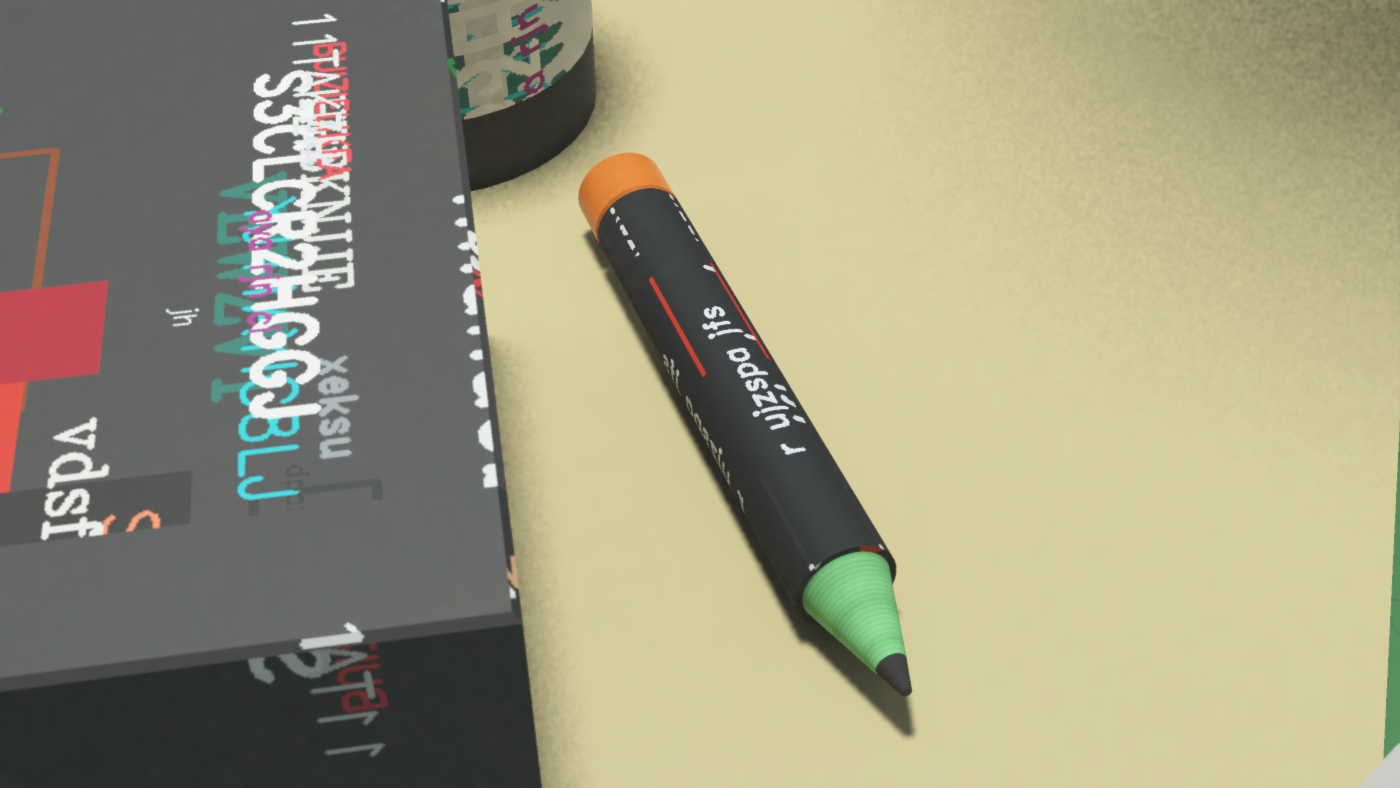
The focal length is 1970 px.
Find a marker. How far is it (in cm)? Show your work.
Position in the image: (748, 415)
Edges: (712, 453), (798, 401)
Size in the image = sqrt((798 - 712)^2 + (453 - 401)^2) = 100 px
True size ≈ 1.4 cm
Depth = focal length * true size / size in the image = 1970 * 1.4 / 100 = 27.6 cm
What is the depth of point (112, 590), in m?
0.17
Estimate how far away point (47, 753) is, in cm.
16.8
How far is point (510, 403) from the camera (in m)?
0.30
